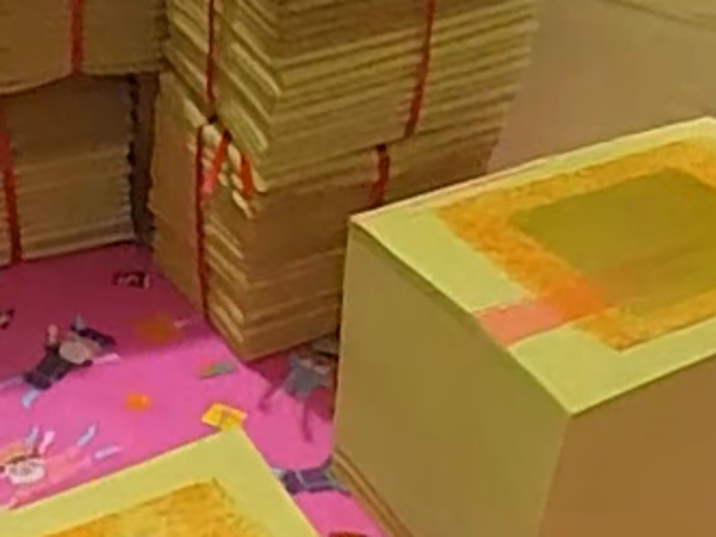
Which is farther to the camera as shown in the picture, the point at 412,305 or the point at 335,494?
the point at 335,494

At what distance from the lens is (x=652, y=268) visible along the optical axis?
1.816 feet

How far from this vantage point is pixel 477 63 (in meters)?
0.68

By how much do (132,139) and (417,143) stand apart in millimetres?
178

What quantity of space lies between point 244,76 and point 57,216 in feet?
0.65

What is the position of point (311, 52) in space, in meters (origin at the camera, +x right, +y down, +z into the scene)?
(-0.023, -0.102, 0.607)

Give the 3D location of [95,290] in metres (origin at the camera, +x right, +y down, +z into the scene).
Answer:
(-0.162, 0.013, 0.772)

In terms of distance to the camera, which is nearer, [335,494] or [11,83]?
[335,494]

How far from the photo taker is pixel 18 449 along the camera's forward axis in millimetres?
649

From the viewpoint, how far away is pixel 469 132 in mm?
703

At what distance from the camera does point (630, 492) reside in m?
0.61

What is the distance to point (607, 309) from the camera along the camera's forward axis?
0.53m

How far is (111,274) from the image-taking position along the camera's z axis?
78.2 centimetres

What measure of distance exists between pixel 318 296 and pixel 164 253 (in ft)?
0.39

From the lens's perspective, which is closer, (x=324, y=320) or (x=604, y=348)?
(x=604, y=348)

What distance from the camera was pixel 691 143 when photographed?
0.66 m

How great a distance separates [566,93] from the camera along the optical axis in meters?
0.79

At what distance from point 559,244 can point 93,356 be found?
0.947 feet

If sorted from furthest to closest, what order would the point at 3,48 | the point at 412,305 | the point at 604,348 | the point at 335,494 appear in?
the point at 3,48, the point at 335,494, the point at 412,305, the point at 604,348

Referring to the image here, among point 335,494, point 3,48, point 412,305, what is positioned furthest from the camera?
point 3,48

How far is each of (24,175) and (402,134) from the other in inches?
9.48

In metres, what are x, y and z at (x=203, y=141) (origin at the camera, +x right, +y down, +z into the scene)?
(-0.084, -0.069, 0.685)

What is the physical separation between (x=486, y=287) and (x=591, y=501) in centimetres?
14.0
